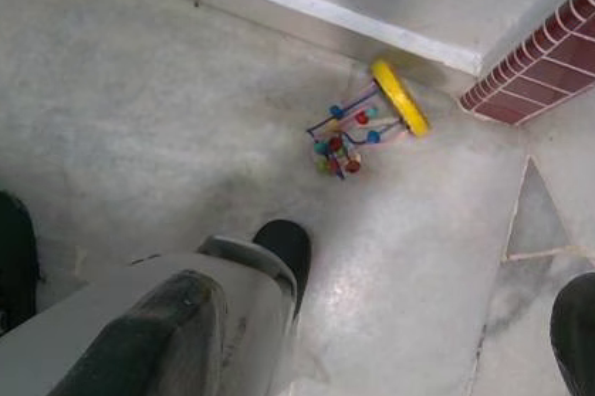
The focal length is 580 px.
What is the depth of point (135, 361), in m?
0.07
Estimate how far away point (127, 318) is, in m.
0.08
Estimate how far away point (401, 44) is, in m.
0.52
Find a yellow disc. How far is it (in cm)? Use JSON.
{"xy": [382, 73], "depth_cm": 53.5}
